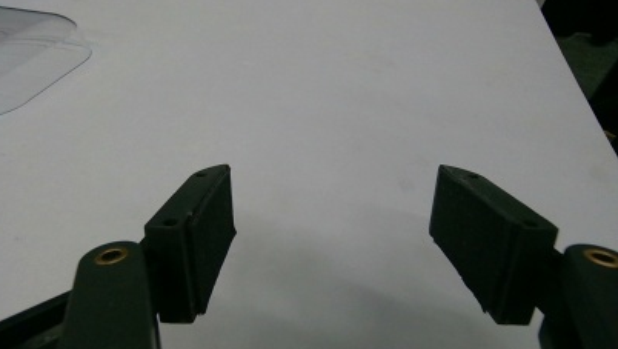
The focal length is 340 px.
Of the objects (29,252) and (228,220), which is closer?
(228,220)

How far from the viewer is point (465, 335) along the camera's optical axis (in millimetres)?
114

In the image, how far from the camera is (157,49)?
0.801 feet

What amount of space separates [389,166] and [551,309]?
0.105m

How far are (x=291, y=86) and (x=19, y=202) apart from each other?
153mm

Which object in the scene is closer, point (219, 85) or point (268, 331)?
point (268, 331)

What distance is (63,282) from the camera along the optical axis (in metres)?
0.124

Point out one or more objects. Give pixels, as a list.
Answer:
- clear plastic lid [16, 56]

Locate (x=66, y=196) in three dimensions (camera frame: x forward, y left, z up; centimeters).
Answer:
(15.2, 11.2, -1.0)

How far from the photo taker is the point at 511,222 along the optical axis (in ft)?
0.224

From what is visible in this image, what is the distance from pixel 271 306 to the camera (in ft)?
0.393

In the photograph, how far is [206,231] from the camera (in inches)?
3.01

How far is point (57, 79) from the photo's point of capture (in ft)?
0.716

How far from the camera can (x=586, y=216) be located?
0.483ft

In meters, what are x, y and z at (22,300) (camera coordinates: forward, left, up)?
(0.120, 0.105, -0.046)

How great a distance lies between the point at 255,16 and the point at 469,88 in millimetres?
182

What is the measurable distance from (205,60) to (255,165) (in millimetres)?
111

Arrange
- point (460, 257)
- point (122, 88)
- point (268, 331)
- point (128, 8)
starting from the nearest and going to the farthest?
point (460, 257) → point (268, 331) → point (122, 88) → point (128, 8)
